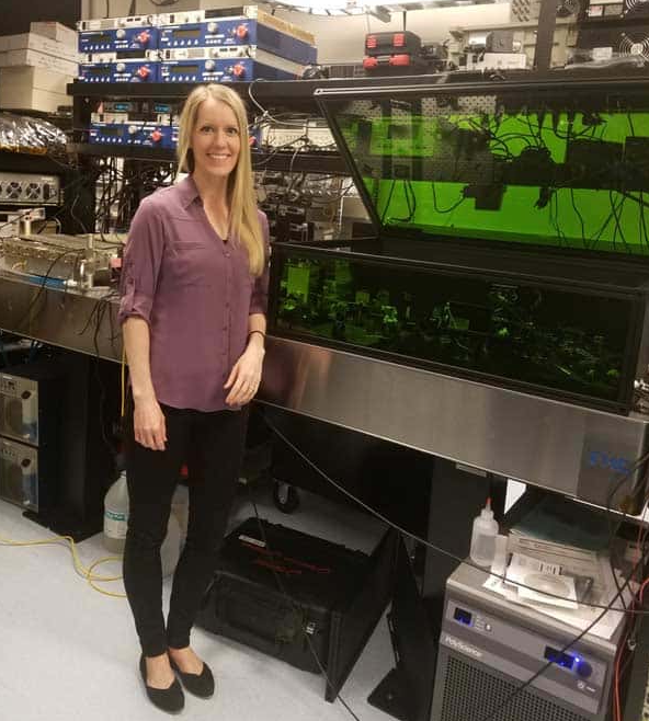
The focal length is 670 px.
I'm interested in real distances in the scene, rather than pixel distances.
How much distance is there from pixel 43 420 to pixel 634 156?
6.55 feet

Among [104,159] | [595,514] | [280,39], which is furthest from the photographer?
[104,159]

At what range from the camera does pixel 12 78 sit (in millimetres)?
3081

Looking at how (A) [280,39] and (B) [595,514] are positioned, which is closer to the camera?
(B) [595,514]

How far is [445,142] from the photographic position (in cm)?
162

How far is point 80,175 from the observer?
9.53 feet

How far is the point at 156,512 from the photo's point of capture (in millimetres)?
1511

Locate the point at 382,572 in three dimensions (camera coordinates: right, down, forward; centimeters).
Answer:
(17, 63, 200)

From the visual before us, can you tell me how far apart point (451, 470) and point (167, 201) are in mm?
921

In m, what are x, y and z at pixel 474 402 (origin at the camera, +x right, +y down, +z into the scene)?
(0.31, 0.09, 1.39)

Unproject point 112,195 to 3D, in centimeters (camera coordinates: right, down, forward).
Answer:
(-92, -71, 291)

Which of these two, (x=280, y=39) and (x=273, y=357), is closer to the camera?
(x=273, y=357)

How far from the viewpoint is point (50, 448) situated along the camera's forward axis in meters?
2.41

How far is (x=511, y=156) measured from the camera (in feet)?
5.15

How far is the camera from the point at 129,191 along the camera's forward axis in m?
2.84

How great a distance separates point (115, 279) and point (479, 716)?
1.64 meters

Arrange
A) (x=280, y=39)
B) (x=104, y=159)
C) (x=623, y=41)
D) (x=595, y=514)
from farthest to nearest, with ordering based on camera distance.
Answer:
1. (x=104, y=159)
2. (x=280, y=39)
3. (x=623, y=41)
4. (x=595, y=514)

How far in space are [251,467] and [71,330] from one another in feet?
2.92

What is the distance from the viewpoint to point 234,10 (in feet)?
6.89

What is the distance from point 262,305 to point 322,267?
0.55 ft

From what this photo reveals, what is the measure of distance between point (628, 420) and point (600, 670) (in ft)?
1.42

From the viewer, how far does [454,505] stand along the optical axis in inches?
66.4

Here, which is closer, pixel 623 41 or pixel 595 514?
pixel 595 514
